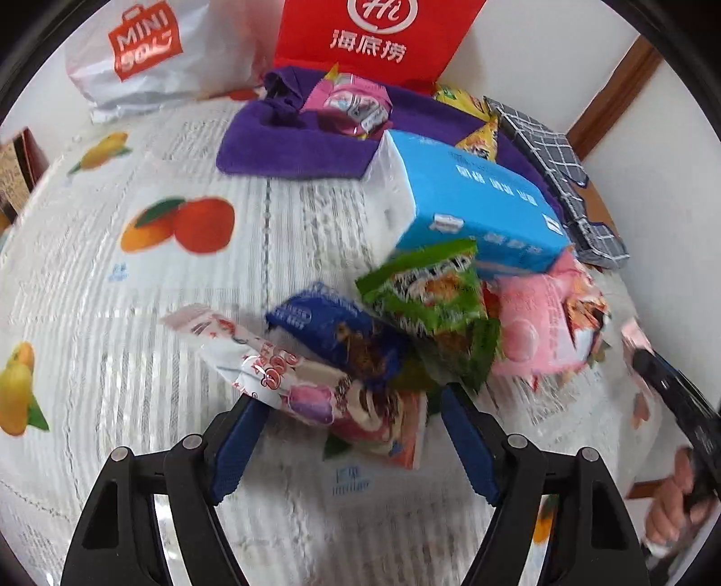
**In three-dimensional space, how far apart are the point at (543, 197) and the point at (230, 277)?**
0.248 m

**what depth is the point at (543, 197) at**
0.183 m

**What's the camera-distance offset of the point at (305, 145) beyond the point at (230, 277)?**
0.024 m

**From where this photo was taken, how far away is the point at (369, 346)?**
0.120 m

